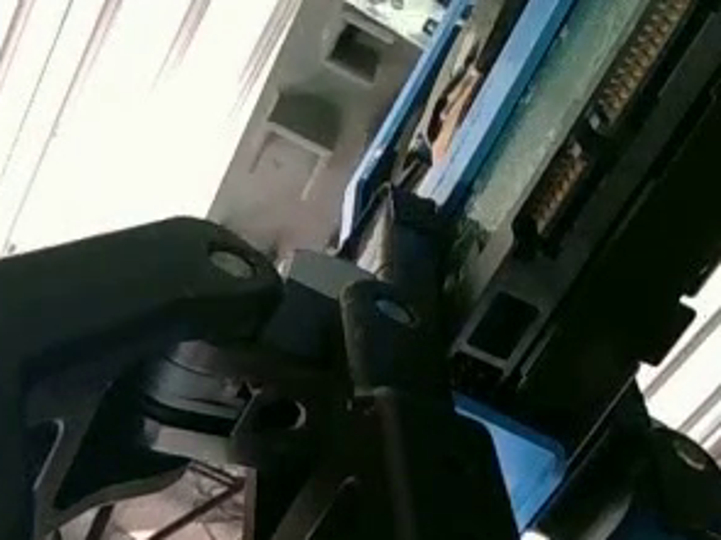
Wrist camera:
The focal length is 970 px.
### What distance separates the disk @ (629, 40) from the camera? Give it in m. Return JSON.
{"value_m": 0.115}

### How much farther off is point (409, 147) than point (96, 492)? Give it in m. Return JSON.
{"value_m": 0.095}

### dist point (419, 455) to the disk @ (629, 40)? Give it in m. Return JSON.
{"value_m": 0.058}

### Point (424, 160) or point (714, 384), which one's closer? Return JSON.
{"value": "point (424, 160)"}

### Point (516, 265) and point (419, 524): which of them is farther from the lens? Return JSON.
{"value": "point (516, 265)"}

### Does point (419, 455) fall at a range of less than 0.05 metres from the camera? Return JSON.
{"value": false}

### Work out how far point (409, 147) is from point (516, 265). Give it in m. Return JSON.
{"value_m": 0.079}

